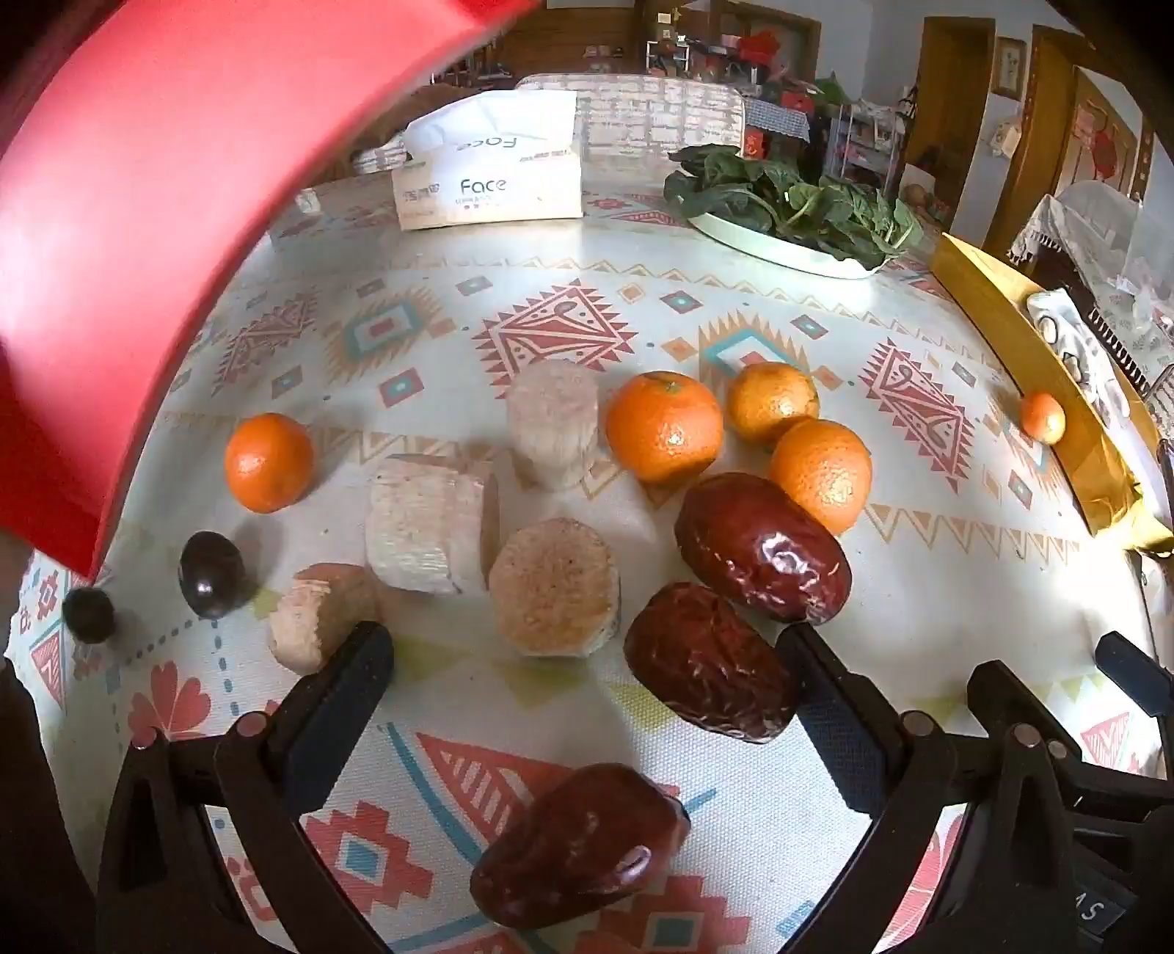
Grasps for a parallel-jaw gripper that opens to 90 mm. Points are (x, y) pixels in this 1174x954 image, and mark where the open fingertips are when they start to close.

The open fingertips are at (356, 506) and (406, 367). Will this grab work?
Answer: No

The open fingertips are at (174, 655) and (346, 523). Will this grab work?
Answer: No

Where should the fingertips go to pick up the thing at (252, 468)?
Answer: [[231, 503], [340, 470]]

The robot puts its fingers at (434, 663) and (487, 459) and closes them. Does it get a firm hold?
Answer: Yes

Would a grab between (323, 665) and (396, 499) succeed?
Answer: No

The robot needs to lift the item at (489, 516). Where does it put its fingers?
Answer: [[517, 710], [550, 514]]

